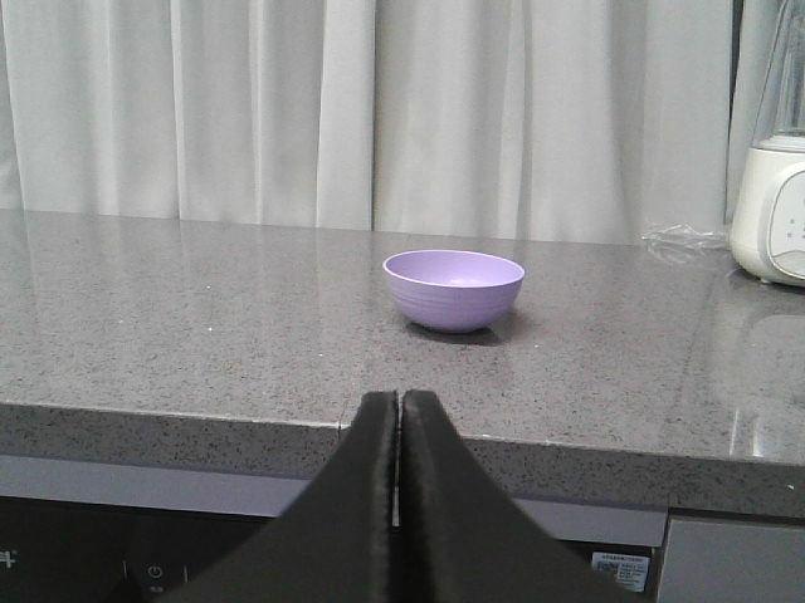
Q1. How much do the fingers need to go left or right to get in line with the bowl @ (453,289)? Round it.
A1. 5 cm right

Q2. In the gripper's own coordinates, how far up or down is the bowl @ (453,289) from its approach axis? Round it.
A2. 13 cm down

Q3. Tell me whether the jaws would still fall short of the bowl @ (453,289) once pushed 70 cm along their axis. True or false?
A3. false

